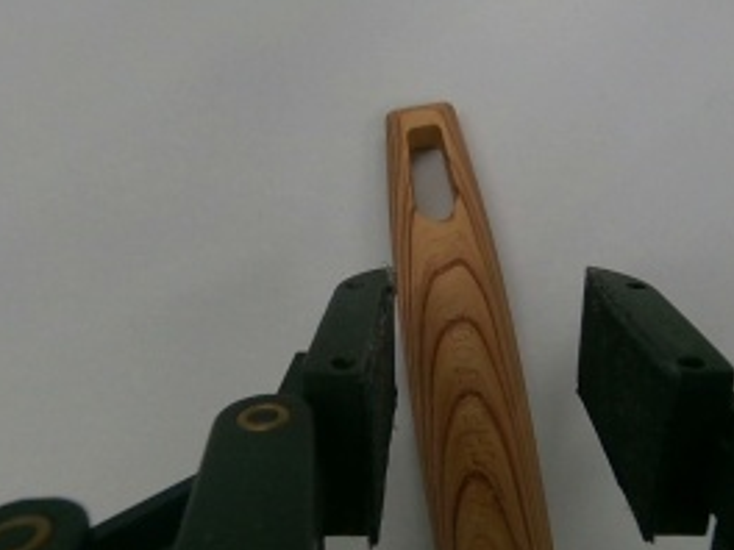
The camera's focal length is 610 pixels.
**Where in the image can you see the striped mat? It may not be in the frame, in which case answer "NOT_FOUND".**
NOT_FOUND

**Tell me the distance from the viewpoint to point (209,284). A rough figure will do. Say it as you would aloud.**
One hundred forty-two millimetres

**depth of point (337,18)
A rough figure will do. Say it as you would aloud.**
One hundred forty-seven millimetres

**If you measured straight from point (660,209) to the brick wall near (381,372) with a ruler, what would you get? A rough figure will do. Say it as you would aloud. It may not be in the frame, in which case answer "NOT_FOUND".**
NOT_FOUND

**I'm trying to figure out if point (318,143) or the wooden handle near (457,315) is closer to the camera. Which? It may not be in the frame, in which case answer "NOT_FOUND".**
The wooden handle near (457,315)

